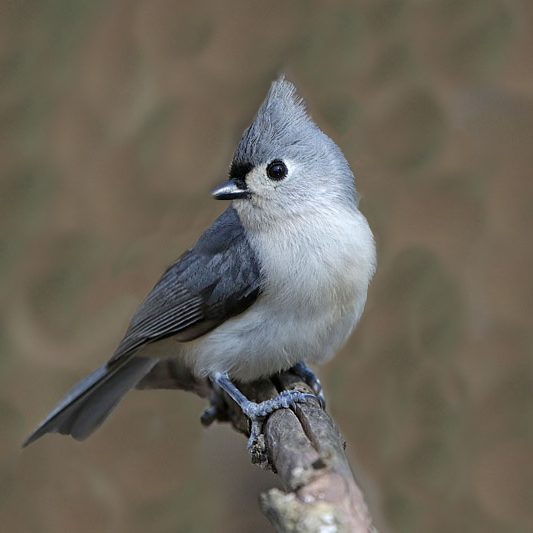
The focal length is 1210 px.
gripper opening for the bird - 5.5 cm
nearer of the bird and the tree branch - the tree branch
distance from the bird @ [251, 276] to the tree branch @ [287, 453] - 7.1 cm
